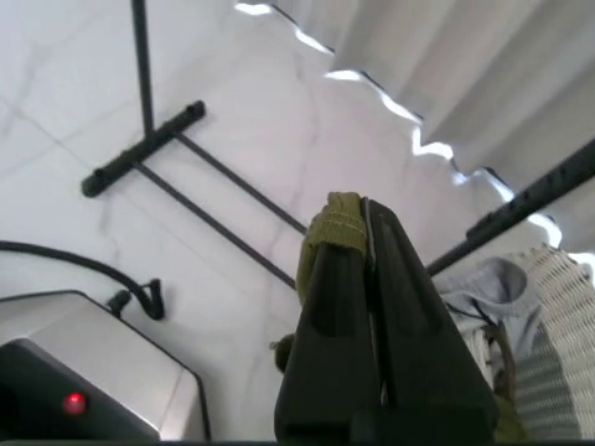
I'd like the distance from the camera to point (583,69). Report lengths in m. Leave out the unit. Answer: 0.938
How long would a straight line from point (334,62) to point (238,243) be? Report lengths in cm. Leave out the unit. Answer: 75.9
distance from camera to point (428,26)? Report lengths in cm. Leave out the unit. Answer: 117.2
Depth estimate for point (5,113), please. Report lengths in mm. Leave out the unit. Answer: 1038
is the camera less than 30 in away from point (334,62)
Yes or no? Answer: No.
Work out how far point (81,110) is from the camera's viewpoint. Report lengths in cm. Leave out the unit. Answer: 109.7
